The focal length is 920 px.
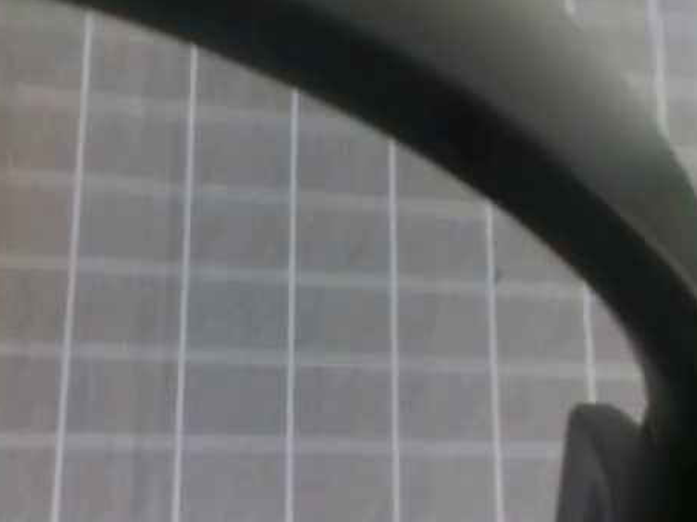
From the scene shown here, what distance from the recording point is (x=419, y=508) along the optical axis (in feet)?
1.385

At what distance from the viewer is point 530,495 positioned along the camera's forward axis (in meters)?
0.435

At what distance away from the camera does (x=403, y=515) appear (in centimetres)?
42.0

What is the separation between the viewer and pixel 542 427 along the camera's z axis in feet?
1.455

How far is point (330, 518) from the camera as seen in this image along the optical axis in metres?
0.413
